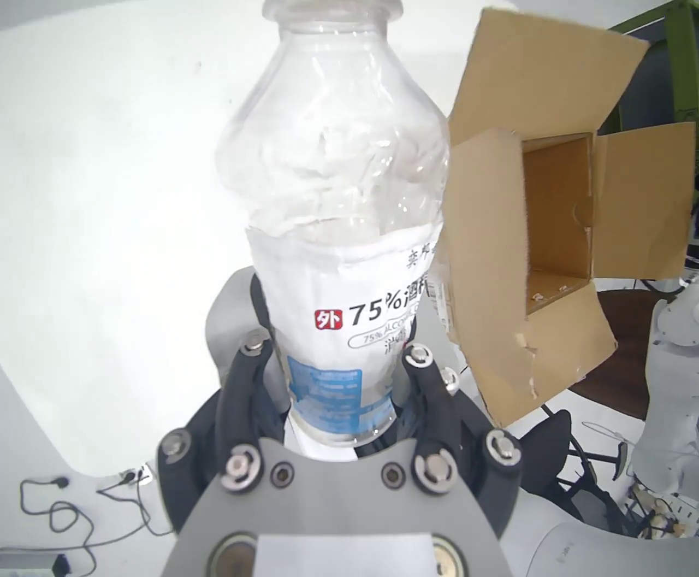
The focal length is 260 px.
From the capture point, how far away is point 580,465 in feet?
4.33

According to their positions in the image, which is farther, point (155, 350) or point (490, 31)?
point (155, 350)

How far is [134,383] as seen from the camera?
0.36 metres

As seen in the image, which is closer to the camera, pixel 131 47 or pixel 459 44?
pixel 131 47

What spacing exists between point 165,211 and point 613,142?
25.33 inches

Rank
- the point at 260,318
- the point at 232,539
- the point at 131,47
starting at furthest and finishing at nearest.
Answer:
the point at 131,47 > the point at 260,318 > the point at 232,539

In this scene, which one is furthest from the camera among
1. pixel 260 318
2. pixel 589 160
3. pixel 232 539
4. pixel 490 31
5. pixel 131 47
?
pixel 589 160

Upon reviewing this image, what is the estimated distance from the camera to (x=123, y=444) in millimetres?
367

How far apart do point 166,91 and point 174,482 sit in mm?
424

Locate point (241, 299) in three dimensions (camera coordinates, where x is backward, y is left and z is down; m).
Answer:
(-0.113, 0.043, 0.004)

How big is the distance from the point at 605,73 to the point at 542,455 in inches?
61.19

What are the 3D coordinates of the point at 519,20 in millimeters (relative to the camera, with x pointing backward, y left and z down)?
(-202, -158, -238)

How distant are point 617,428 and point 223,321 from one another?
289.6 centimetres

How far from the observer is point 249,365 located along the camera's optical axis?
0.09 metres

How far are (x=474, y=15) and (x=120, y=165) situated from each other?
630 millimetres

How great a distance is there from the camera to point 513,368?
0.796 ft

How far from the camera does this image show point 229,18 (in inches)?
12.27

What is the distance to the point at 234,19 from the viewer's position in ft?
1.03

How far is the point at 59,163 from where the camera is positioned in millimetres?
282

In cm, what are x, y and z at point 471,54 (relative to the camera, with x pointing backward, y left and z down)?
(-21.3, -11.5, -20.7)

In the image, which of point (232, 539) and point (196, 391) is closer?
point (232, 539)

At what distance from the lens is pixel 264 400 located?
8.4 cm

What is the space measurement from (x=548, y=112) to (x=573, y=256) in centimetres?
25.5
